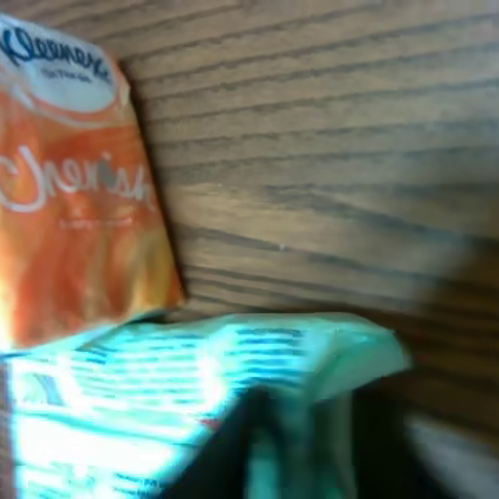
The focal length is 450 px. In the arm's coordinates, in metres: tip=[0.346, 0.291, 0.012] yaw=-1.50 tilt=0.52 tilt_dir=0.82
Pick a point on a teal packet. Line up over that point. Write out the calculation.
Teal packet: at (118, 402)
Spot straight below the gripper: (309, 412)
Error right in the image ≈ -0.059 m
Error up in the image ≈ -0.009 m, after correcting for the viewing angle (in raw pixels, the point is above the landing spot)
Image right, in the arm's axes = (cos(yaw), sin(yaw)) = (cos(-1.50), sin(-1.50)) = (0.071, -0.997)
Image up, in the arm's axes = (-sin(yaw), cos(yaw)) = (0.997, 0.071)
Move = error right × image right + error up × image up = -0.059 × (0.071, -0.997) + (-0.009) × (0.997, 0.071) = (-0.013, 0.058) m
New position = tip + move = (0.346, 0.291) + (-0.013, 0.058) = (0.333, 0.349) m
Length of the move = √((-0.013)² + 0.058²) = 0.059 m
Lined up before the move (within 0.02 m)? 0.059 ≥ 0.02, so no
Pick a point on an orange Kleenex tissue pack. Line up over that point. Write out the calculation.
Orange Kleenex tissue pack: at (29, 196)
Spot straight below the gripper: (309, 412)
Error right in the image ≈ -0.055 m
Error up in the image ≈ 0.046 m
Image right, in the arm's axes = (cos(yaw), sin(yaw)) = (cos(-1.50), sin(-1.50)) = (0.071, -0.997)
Image up, in the arm's axes = (-sin(yaw), cos(yaw)) = (0.997, 0.071)
Move = error right × image right + error up × image up = -0.055 × (0.071, -0.997) + 0.046 × (0.997, 0.071) = (0.042, 0.058) m
New position = tip + move = (0.346, 0.291) + (0.042, 0.058) = (0.388, 0.349) m
Length of the move = √(0.042² + 0.058²) = 0.072 m
Lined up before the move (within 0.02 m)? 0.072 ≥ 0.02, so no
